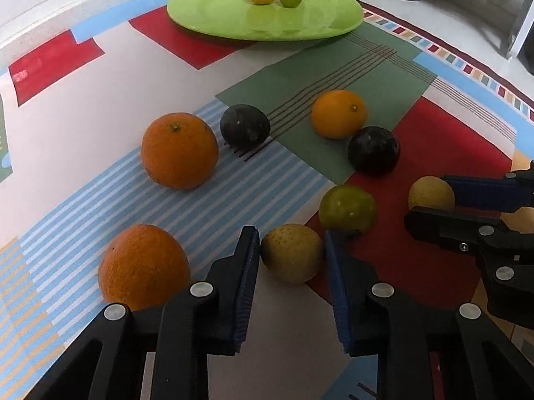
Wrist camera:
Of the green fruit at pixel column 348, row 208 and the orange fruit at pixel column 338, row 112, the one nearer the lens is the green fruit.
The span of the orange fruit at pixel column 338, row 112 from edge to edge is 0.034 meters.
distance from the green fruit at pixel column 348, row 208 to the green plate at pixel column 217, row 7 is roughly 0.281 meters
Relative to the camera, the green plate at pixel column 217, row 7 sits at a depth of 0.294 meters.
